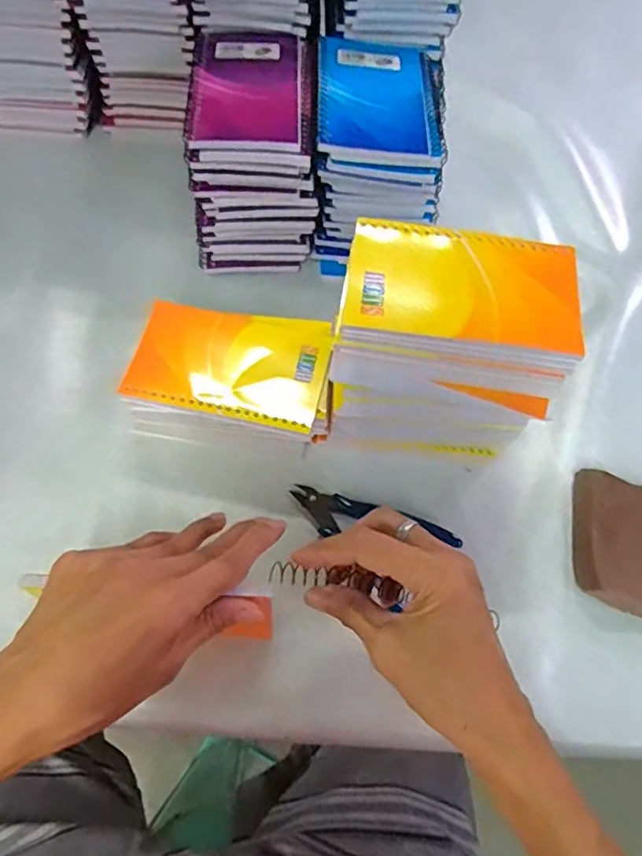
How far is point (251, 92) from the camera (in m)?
0.45
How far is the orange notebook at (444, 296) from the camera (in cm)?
33.8
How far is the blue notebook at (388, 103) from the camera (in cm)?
46.3
